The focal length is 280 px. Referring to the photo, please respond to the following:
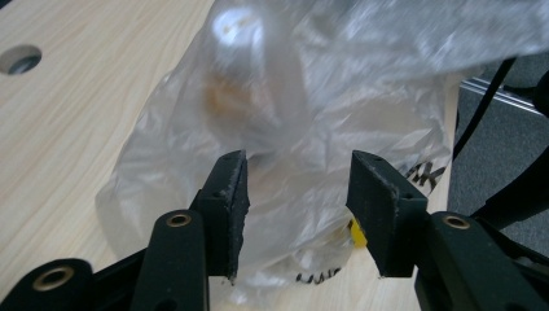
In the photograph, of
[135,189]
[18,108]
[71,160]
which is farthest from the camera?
[18,108]

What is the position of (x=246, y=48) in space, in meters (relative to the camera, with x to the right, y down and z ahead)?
(-0.015, -0.056, 0.148)

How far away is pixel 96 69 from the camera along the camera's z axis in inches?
13.19

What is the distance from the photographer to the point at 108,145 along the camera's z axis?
292mm

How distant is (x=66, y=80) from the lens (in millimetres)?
325

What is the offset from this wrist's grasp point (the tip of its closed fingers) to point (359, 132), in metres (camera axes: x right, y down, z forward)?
(0.073, -0.030, 0.162)

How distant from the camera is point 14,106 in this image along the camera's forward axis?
30.6 cm

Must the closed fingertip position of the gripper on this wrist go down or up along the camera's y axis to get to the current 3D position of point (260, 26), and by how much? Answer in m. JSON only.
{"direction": "up", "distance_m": 0.076}

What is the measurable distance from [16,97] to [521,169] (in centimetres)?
143.2

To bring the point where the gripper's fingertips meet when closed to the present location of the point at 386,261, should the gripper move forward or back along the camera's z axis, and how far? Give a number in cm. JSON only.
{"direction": "back", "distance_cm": 3.6}

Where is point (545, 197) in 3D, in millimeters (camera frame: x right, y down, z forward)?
(395, 61, 406)

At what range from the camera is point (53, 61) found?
33.7 centimetres

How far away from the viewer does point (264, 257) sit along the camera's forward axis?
23.5 cm

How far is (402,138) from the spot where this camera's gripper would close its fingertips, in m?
0.192

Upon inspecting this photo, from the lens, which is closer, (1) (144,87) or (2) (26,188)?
(2) (26,188)

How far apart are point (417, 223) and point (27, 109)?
393 millimetres

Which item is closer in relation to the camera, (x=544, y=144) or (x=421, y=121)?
(x=421, y=121)

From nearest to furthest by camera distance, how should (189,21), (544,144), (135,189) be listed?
1. (135,189)
2. (189,21)
3. (544,144)

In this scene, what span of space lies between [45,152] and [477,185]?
1218 millimetres

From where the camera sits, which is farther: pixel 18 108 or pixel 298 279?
pixel 18 108

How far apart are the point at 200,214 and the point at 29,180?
11.70 inches

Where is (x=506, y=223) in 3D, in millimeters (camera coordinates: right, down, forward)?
(412, 120, 494)

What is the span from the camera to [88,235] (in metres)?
0.251

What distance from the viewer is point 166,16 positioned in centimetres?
38.0

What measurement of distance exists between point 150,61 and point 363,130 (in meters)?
0.265

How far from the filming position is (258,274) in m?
0.242

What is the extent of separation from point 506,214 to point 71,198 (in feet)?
2.040
